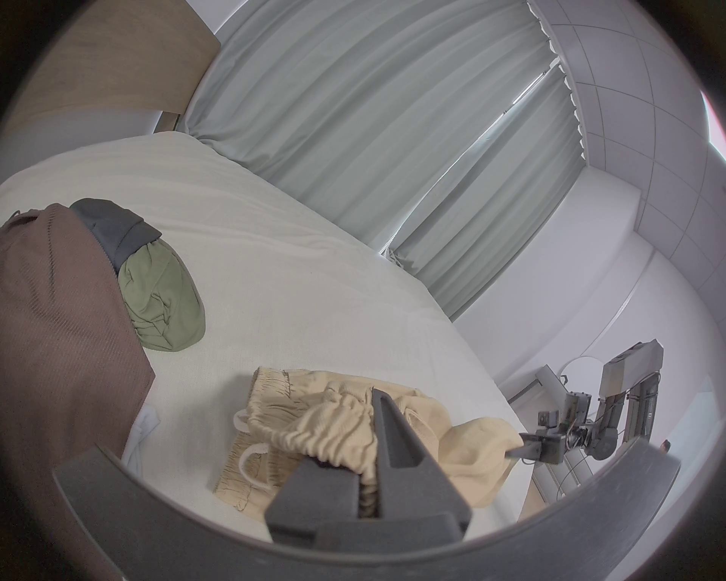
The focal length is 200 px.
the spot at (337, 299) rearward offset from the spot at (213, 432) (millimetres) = 349
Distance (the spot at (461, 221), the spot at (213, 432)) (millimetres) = 1645
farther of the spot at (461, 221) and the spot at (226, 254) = spot at (461, 221)
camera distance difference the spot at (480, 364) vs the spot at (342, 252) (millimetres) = 204
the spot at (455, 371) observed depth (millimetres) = 639
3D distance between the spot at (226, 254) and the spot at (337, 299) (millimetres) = 265
